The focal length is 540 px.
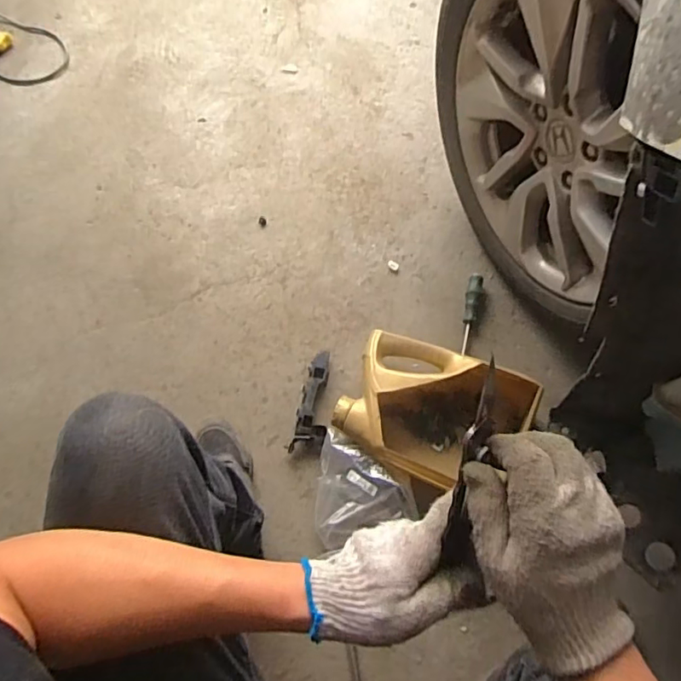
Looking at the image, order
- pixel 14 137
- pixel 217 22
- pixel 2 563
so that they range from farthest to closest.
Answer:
pixel 217 22 → pixel 14 137 → pixel 2 563

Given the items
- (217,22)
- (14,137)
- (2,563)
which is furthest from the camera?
(217,22)

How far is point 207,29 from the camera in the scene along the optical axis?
129.2 centimetres

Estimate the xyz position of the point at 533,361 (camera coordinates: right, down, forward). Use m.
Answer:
(0.345, 0.038, 0.962)

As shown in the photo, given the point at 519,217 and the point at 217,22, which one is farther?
the point at 217,22

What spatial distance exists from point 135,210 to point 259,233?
26.2 centimetres

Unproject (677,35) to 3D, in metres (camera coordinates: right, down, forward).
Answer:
(0.231, -0.209, 0.364)

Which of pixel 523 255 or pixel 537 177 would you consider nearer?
pixel 537 177

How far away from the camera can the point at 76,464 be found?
0.420m

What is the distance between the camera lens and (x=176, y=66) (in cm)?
124.6

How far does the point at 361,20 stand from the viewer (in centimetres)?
129.0

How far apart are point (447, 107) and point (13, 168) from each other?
2.906 feet

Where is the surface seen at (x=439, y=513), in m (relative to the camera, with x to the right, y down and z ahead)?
(0.073, 0.128, 0.402)

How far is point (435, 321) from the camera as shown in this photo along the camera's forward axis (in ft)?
3.285

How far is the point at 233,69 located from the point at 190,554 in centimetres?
115.5

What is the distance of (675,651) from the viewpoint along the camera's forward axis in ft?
2.674

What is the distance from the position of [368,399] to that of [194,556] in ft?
1.610

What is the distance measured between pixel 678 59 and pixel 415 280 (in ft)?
2.221

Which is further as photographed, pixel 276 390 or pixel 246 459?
pixel 276 390

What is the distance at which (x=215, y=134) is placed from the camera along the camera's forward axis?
115.8 cm

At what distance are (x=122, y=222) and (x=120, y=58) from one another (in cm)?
45.2

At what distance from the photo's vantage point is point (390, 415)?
912 millimetres

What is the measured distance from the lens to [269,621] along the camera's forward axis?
0.377 metres
